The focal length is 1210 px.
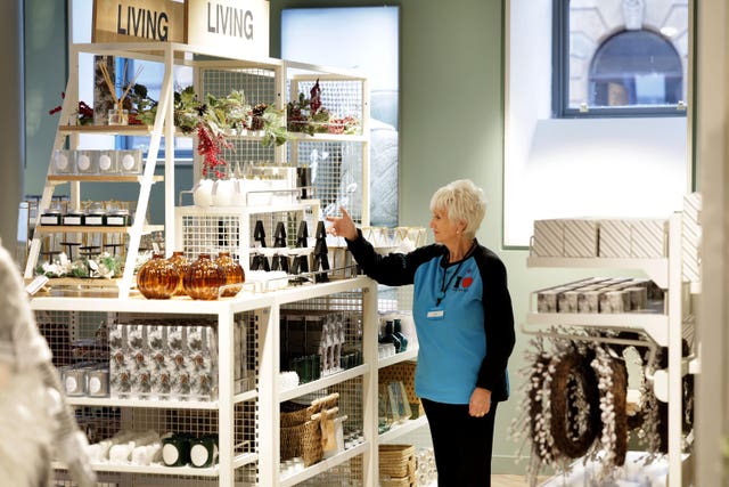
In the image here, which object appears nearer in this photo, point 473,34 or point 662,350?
point 662,350

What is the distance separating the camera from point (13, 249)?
7.61m

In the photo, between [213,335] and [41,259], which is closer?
[213,335]

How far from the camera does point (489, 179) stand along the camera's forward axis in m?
7.35

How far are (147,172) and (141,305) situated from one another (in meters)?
0.57

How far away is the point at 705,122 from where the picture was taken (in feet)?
8.71

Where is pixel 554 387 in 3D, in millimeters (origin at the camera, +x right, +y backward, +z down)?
(647, -4129, 490)

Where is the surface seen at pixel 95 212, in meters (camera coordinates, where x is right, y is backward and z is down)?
(-1.10, -4.92, -0.13)

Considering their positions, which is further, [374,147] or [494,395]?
[374,147]

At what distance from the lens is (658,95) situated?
743 cm

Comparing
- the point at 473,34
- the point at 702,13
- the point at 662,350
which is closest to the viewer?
the point at 702,13

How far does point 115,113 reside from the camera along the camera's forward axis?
5031mm

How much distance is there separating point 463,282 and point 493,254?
18 cm

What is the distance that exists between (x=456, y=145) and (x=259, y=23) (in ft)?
6.95

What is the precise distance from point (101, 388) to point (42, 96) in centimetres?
395

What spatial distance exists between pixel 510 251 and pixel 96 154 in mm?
3121

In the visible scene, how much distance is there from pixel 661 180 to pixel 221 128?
3031mm

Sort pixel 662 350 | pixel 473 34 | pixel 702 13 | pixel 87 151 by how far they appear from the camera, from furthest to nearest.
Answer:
pixel 473 34 → pixel 87 151 → pixel 662 350 → pixel 702 13

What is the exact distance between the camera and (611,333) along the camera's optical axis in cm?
443

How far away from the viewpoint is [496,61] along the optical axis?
7309mm

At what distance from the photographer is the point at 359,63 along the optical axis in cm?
754

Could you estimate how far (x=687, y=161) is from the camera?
7.02 m

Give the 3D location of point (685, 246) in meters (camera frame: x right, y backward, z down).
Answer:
(1.09, -4.11, 0.01)
